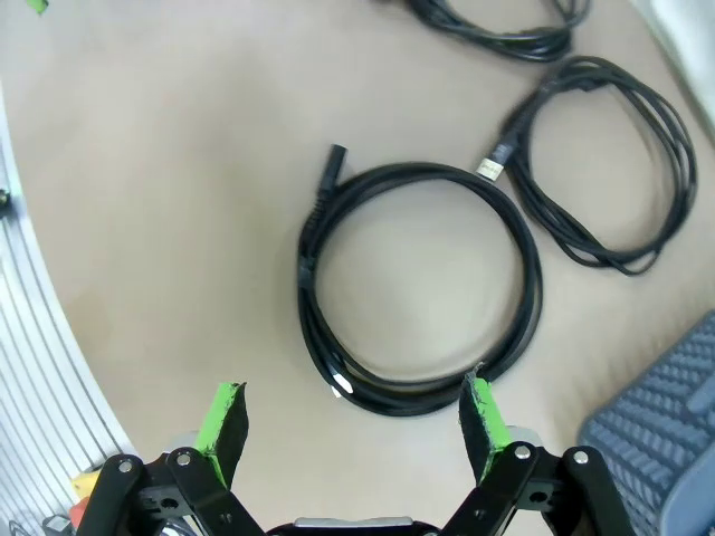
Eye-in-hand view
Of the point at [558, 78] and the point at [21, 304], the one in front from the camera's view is the point at [558, 78].
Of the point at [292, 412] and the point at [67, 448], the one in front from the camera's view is the point at [292, 412].
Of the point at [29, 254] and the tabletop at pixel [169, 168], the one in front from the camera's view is the tabletop at pixel [169, 168].
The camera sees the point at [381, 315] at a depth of 10.4 inches.
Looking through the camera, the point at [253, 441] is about 10.4 inches away.
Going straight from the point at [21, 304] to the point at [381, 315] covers 18.5 inches.
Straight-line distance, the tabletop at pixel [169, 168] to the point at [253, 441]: 8.0 inches.
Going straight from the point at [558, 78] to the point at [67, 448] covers 26.3 inches.
